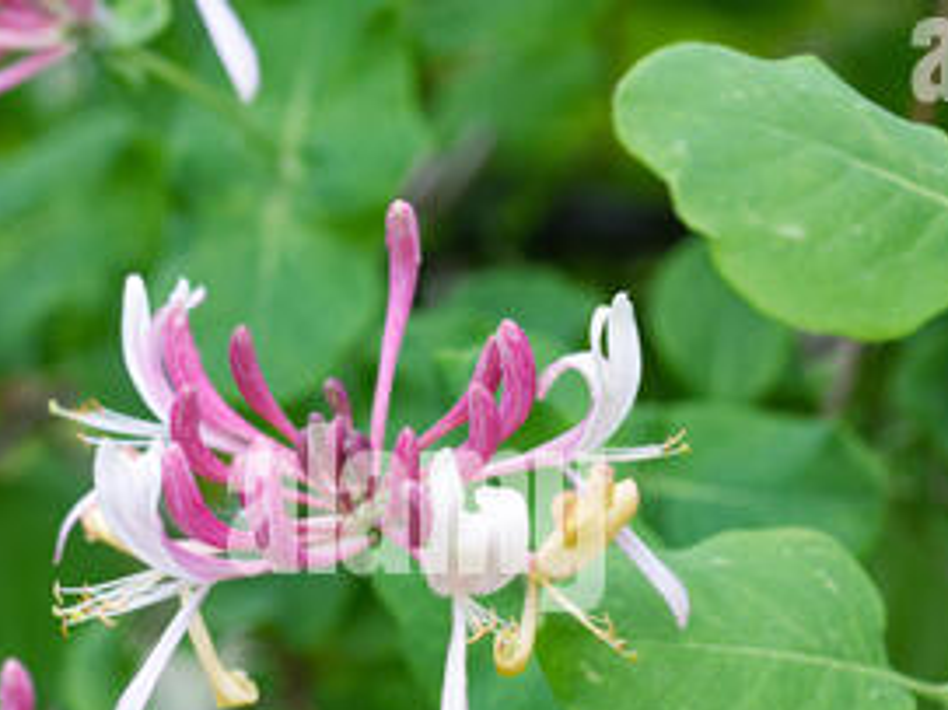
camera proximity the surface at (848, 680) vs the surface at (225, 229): The surface at (848, 680).
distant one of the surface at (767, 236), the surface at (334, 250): The surface at (334, 250).
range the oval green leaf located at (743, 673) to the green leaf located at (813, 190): 5.7 cm.
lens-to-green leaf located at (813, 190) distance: 31.7 cm.
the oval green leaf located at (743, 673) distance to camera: 33.1 cm.
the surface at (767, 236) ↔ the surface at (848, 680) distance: 5.8 cm.
